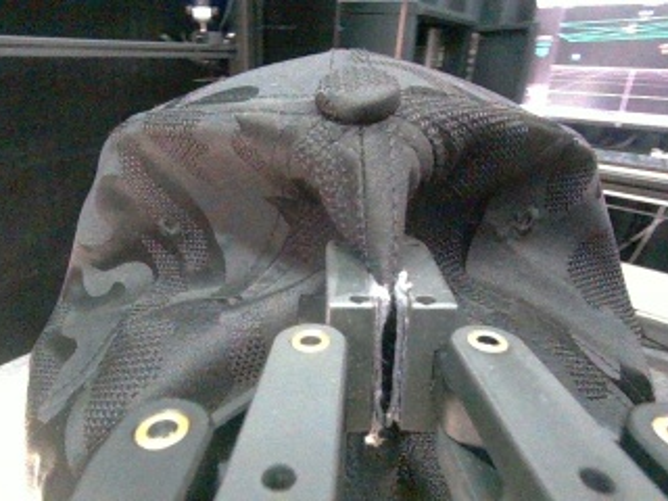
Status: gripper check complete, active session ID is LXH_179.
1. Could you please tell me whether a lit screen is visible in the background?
Yes, a lit screen is visible at the upper right.
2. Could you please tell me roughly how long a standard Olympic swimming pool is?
50 metres
3. Which is further off, pixel column 13, row 197 or pixel column 305, row 24?
Pixel column 305, row 24 lies farther out.
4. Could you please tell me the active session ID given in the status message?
The active session ID is LXH_179.
5. Between pixel column 358, row 199 and the cap at column 230, row 241, how far is it?
approx 48 mm
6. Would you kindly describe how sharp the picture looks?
The picture looks somewhat soft and grainy, with a blurry background.
7. If I'm looking through this camera, how far away is the cap at column 230, row 241?
Estimated at 129 mm.
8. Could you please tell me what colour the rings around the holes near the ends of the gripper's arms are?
Gold or yellow
